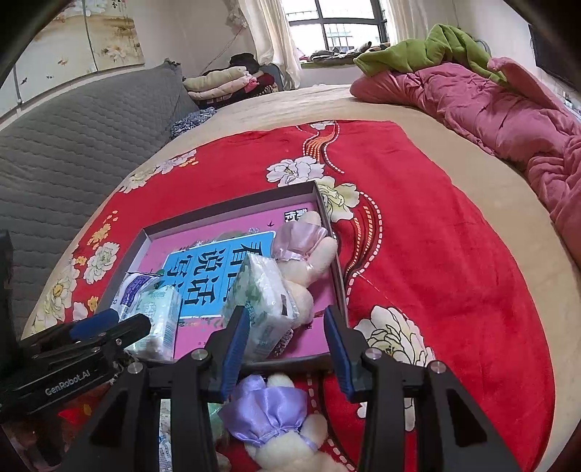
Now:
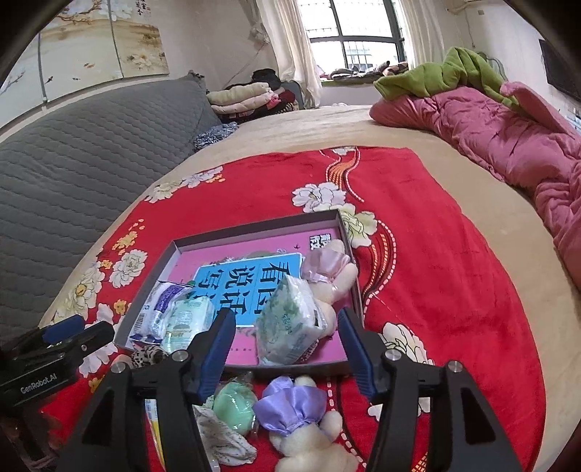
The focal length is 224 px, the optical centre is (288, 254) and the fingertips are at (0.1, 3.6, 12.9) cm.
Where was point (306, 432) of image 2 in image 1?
[283, 442]
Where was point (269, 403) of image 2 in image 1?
[237, 409]
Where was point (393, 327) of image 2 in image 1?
[382, 311]
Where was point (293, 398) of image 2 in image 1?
[265, 402]
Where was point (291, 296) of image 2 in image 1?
[253, 279]
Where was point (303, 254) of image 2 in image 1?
[275, 231]
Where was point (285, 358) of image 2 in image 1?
[253, 354]
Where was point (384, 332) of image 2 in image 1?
[373, 317]
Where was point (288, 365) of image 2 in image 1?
[258, 362]
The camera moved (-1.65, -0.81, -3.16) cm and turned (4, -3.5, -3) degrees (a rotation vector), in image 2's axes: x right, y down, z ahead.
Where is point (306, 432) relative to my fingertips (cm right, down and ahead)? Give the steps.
Same point in image 1: (283, 442)
Lens distortion: noticeable, but triangulation still works here
With the camera's turn undone = (283, 442) rotated by (-4, 3.5, 3) degrees = (286, 470)
Disparity in y = 470 - 432 = 38 px
Pixels from centre = 470 - 254 = 216 px
Depth = (focal length × move down - pixels from centre × move ahead) / disparity = (224 × (-0.81) - 216 × (-3.16)) / 38 = (-181.44 - (-682.56)) / 38 = 501.12 / 38 = 13.2 cm
Right of the camera ≈ 1.4 cm
Down from the camera ≈ 13.8 cm
Offset = (right, down, depth) - fingertips = (1.4, 13.8, 13.2) - (0.1, 3.6, 12.9) = (1.3, 10.2, 0.3) cm
Between the fingers? no
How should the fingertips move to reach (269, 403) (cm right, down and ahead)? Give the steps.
Same point in image 1: (237, 409)
Lens distortion: too large to triangulate
Estimated depth ≈ 13.6 cm
Right of the camera ≈ -1.3 cm
Down from the camera ≈ 10.9 cm
Offset = (right, down, depth) - fingertips = (-1.3, 10.9, 13.6) - (0.1, 3.6, 12.9) = (-1.4, 7.3, 0.7) cm
Between the fingers? no
